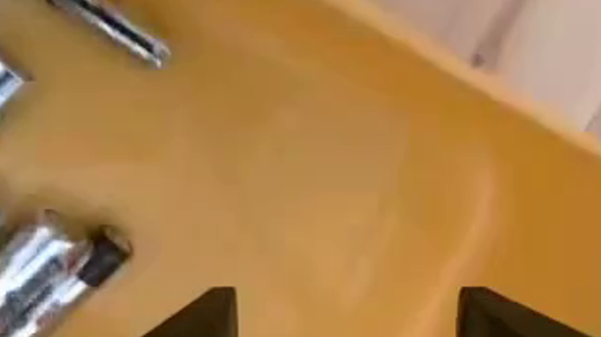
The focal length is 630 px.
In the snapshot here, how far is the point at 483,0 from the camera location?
0.170 meters

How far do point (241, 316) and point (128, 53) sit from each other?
0.080 meters

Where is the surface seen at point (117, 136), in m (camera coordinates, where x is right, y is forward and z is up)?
(-0.044, 0.149, 0.007)

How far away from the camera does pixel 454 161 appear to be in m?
0.183

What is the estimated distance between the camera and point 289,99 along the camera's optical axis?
0.161 m

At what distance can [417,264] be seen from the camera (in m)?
0.192

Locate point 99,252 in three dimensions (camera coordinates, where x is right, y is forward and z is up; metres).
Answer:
(-0.049, 0.151, -0.021)

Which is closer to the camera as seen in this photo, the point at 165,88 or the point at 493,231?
the point at 165,88

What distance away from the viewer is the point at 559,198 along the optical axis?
180 millimetres

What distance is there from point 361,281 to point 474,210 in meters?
0.041

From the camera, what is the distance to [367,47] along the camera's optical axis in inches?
6.21

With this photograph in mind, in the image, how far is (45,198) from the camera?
0.148 m

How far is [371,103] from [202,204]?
0.170 feet

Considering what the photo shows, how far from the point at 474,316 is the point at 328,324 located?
97 millimetres

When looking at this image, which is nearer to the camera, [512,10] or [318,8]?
[318,8]

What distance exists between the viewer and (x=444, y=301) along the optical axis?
199mm

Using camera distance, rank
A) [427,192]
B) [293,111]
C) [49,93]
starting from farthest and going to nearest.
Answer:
1. [427,192]
2. [293,111]
3. [49,93]

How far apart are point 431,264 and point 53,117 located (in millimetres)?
117

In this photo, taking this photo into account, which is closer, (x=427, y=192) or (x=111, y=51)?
(x=111, y=51)

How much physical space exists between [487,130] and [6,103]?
0.410 feet

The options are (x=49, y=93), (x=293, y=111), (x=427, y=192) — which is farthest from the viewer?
(x=427, y=192)

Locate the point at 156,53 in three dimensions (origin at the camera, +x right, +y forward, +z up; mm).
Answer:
(-33, 144, 26)

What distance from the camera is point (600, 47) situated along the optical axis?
0.616 feet
